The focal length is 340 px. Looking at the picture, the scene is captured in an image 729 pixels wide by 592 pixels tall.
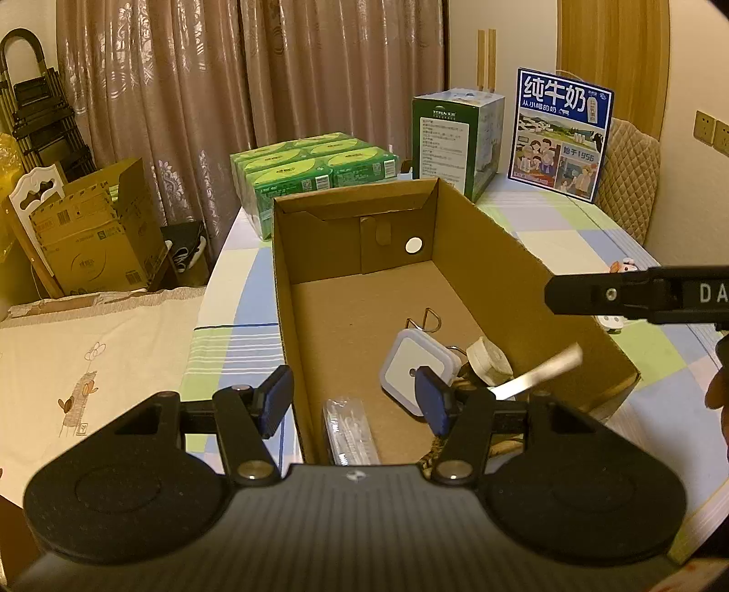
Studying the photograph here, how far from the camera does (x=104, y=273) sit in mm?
914

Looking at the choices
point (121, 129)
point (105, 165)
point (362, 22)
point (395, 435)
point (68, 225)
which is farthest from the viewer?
point (105, 165)

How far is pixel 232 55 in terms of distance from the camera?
1.128 metres

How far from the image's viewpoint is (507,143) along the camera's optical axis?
2.538ft

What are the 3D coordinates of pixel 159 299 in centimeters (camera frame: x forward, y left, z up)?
(86.6, 56.6, -2.9)

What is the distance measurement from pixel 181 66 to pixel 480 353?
5.286 ft

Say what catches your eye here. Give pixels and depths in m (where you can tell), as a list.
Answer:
- cardboard box (492, 237): 0.318 m
- gold flat box (538, 376)
- white square plug (413, 364)

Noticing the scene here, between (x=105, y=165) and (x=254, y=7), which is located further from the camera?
(x=105, y=165)

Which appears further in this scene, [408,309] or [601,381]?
[408,309]

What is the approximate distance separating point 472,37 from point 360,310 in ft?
3.871

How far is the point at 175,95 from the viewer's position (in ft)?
3.998

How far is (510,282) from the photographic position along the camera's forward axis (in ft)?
0.990

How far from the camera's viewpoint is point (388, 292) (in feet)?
1.431

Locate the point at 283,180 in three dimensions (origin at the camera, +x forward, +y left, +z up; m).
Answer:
(0.507, 0.113, 0.171)

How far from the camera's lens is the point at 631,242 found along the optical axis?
1.694 ft

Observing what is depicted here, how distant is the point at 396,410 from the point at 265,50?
4.663 ft

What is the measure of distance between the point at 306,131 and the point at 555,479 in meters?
1.579

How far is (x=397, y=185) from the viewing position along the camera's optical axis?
1.300 ft
